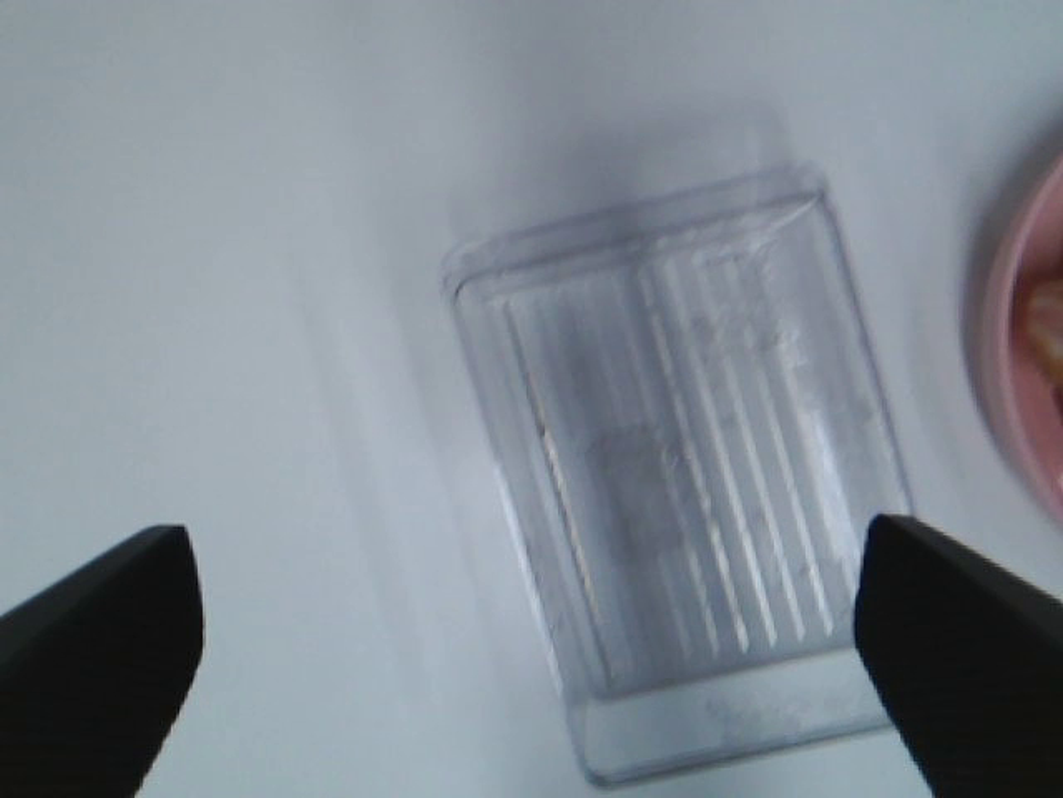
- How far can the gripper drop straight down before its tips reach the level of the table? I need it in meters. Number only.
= 0.203
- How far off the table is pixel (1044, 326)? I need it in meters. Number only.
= 0.027
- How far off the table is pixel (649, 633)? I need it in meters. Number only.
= 0.000
